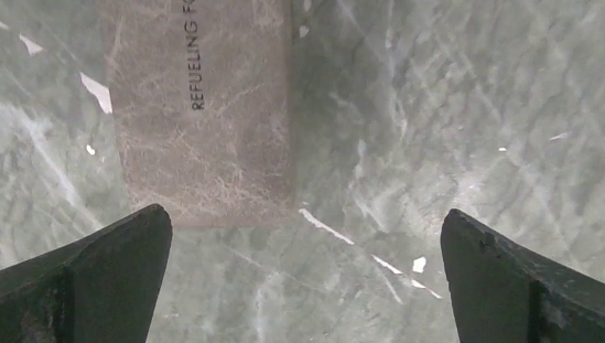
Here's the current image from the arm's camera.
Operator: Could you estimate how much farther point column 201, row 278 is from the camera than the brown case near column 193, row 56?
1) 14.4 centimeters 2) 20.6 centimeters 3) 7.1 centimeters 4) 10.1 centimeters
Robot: 3) 7.1 centimeters
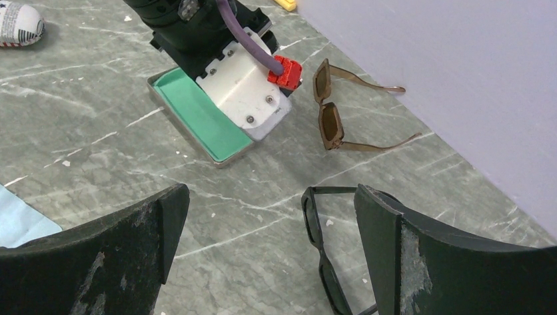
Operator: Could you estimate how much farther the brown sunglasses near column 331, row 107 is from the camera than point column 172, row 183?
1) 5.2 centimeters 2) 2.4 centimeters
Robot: 1) 5.2 centimeters
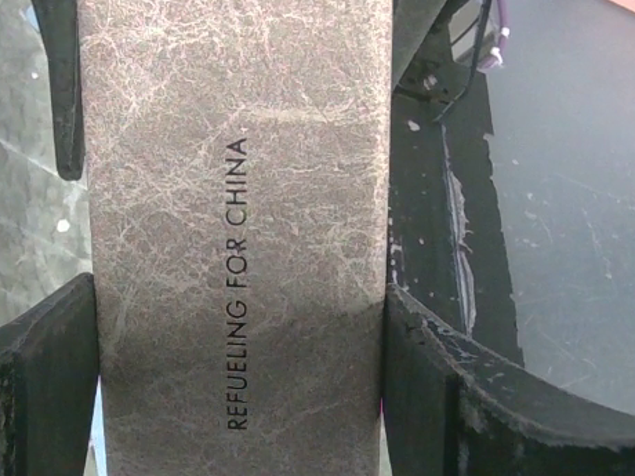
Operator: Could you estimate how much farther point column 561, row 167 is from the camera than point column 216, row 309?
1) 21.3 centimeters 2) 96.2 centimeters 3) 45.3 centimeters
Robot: 3) 45.3 centimeters
